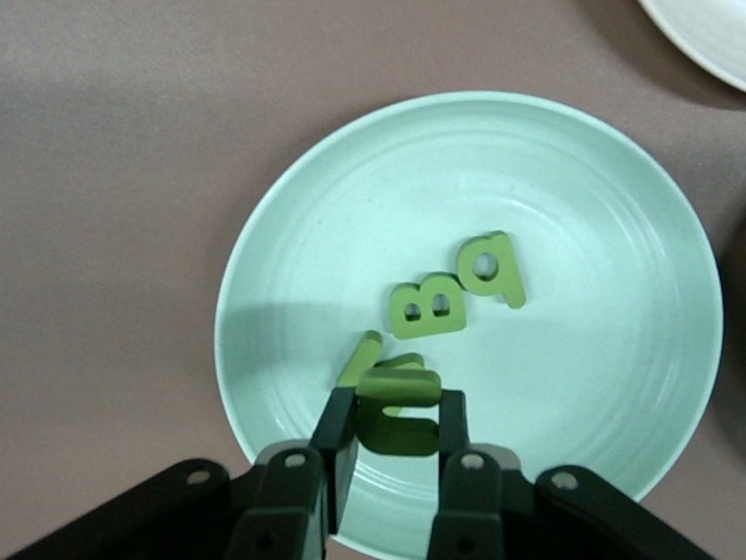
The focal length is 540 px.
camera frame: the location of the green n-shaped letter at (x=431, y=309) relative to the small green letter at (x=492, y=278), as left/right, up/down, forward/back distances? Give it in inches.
1.0 inches left, 0.5 inches down, 0.0 inches forward.
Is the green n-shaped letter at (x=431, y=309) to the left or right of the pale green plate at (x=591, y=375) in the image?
Left.
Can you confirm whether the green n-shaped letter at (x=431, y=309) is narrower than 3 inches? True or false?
True.
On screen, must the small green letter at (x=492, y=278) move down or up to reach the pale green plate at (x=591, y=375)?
Down.
